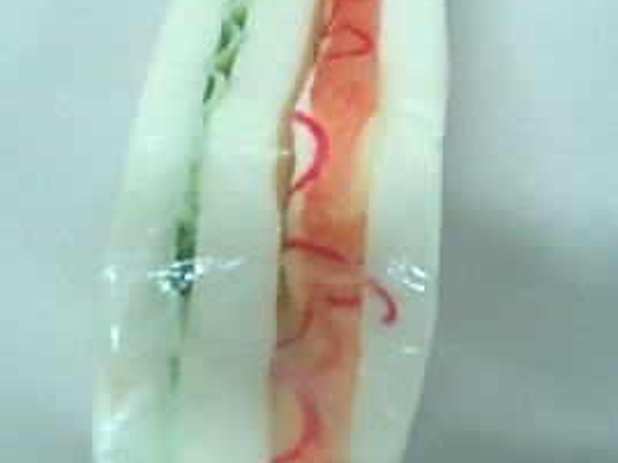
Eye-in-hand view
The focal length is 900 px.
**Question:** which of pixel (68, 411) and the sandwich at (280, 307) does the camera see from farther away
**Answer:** Pixel (68, 411), I'd say.

